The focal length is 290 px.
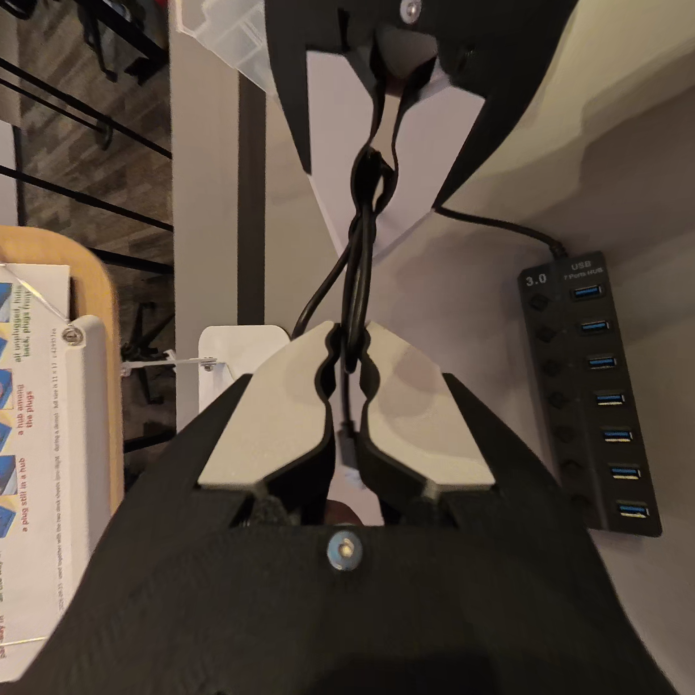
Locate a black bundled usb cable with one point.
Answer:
(359, 263)

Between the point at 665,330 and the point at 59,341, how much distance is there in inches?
15.40

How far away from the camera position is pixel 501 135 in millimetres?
104

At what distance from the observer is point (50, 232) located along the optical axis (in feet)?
0.672

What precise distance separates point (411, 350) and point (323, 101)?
0.318ft

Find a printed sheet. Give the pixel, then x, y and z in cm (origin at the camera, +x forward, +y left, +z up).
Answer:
[41, 413], at (19.6, 20.6, -4.5)

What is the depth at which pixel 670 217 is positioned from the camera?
0.178 m

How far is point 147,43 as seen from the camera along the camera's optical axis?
65.96 inches

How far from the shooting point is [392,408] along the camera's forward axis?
0.265 ft

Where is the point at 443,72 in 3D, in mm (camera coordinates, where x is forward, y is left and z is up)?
(102, -34, 96)

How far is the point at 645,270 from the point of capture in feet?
0.604

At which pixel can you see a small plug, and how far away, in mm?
(348, 447), 278 mm

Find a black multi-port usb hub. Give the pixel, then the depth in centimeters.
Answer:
(590, 395), 18.3 centimeters

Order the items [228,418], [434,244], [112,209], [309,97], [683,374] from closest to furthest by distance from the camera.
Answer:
[228,418], [309,97], [683,374], [434,244], [112,209]

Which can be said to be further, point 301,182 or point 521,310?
point 301,182

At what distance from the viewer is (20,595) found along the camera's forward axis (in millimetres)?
196

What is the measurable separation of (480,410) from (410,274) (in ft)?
0.649

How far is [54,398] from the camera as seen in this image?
0.648 feet

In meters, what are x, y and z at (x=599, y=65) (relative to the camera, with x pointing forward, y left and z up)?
(0.192, -0.166, 0.186)

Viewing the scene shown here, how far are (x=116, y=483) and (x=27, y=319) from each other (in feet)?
0.418

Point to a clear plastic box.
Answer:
[229,34]

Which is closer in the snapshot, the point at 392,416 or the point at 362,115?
the point at 392,416
